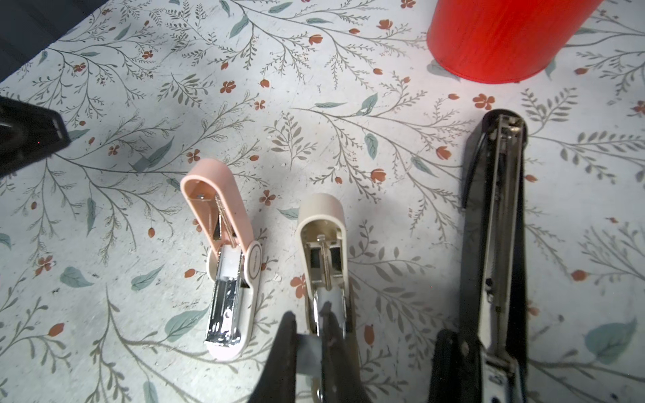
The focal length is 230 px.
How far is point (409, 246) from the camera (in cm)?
15.3
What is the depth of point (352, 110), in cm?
20.2
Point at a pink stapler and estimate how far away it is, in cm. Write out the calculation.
Location: (211, 214)
Edge pixels: (212, 159), (241, 351)
Size in the image = sqrt((241 - 212)^2 + (351 - 159)^2) = 194 px
Real size: about 10.8 cm
Depth = focal length * real size / size in the image = 230 * 10.8 / 194 = 12.8 cm
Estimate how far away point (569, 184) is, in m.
0.155
